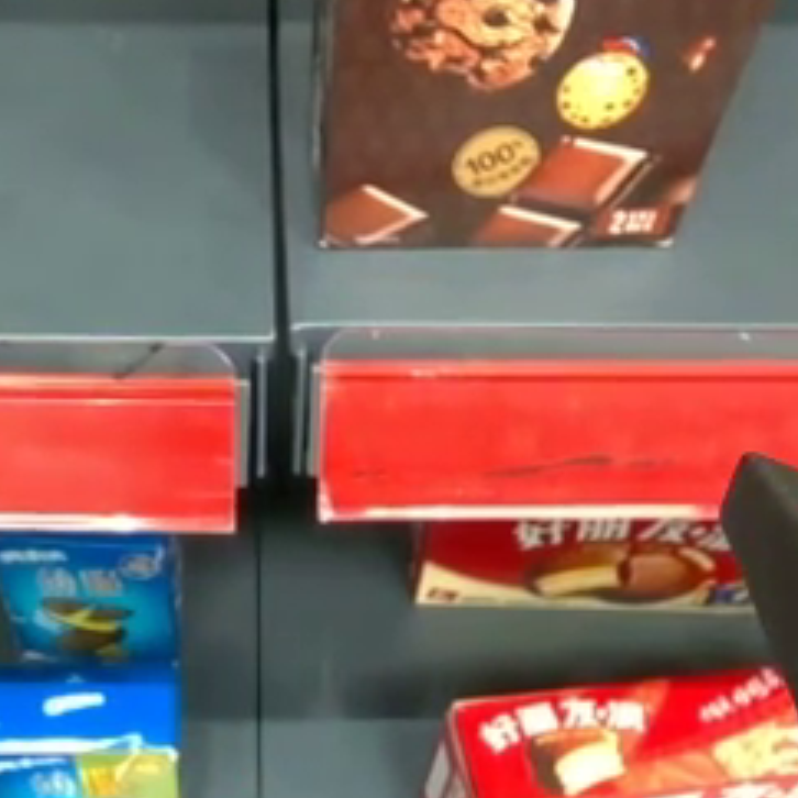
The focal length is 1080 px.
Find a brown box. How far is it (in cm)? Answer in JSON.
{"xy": [535, 44], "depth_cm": 22.5}
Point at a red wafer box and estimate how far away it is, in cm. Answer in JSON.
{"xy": [595, 779], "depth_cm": 50.8}
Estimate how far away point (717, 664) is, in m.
0.658
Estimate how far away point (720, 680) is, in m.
0.539
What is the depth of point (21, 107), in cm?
31.3
